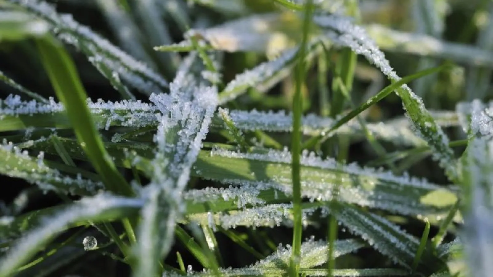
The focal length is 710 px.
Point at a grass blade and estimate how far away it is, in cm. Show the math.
Location: (79, 112)
Edge pixels: (44, 38), (120, 194)
Size in pixels = √((120 - 44)² + (194 - 38)²) = 174 px
True size ≈ 2.3 cm
Depth = focal length × true size / size in pixels = 710 × 2.3 / 174 = 9.4 cm
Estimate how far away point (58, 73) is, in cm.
9.1
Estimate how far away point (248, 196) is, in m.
0.105
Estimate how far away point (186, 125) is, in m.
0.108
